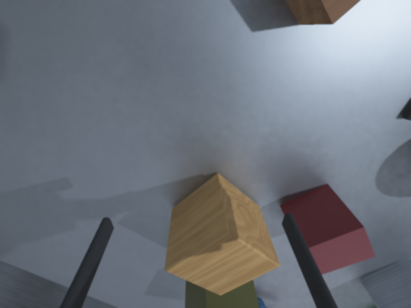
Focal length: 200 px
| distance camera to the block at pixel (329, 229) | 13.5 centimetres. |
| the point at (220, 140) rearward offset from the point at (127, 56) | 2.9 centimetres. |
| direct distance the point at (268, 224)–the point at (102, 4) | 19.2 centimetres. |
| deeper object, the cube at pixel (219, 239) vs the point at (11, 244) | The point at (11, 244). |
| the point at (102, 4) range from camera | 9.3 centimetres. |
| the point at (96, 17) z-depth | 9.6 centimetres. |
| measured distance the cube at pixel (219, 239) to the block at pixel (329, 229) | 8.1 centimetres. |
